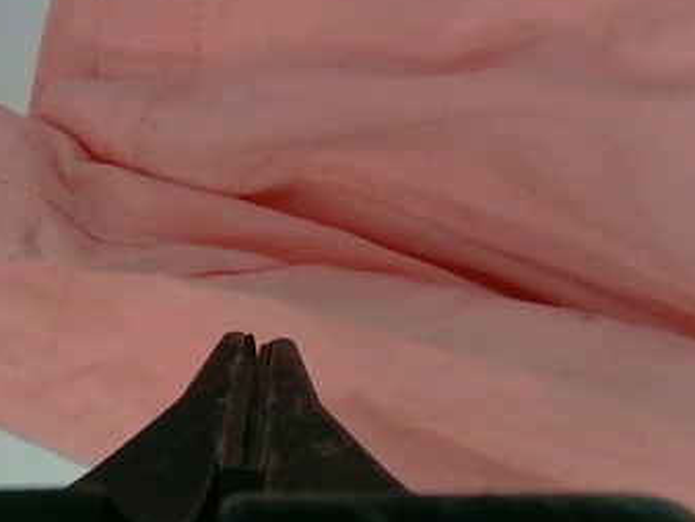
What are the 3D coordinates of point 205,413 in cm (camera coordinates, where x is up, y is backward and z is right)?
(-1.9, -10.2, -1.8)

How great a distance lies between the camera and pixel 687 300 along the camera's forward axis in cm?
18.4

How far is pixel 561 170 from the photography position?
0.577 ft

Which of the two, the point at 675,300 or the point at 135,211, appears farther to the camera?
the point at 675,300

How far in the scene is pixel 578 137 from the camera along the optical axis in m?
0.17

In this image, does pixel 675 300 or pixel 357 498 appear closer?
pixel 357 498

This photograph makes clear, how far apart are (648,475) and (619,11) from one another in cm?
11.3

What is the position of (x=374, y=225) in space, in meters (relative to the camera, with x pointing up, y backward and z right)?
(0.008, -0.186, 0.006)

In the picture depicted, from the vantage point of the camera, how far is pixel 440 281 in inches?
7.07

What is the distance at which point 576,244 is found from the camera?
0.597ft

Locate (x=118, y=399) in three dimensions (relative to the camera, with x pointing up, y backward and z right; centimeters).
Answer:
(-3.7, -21.4, -6.2)

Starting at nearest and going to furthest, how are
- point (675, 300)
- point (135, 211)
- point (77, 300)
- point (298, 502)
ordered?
point (298, 502)
point (135, 211)
point (675, 300)
point (77, 300)

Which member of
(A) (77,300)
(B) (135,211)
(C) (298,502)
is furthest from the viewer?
(A) (77,300)

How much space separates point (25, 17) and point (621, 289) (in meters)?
0.15

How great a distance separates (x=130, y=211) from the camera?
164 mm

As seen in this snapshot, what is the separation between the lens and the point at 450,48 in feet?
0.56

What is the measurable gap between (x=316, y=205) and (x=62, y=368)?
8.5 centimetres

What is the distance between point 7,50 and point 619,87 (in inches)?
5.56

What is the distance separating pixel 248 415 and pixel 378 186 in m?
0.09

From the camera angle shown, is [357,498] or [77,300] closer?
[357,498]

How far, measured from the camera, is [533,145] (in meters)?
0.17

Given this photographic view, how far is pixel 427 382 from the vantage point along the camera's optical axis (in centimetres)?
20.5

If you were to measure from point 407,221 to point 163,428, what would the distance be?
0.10 metres
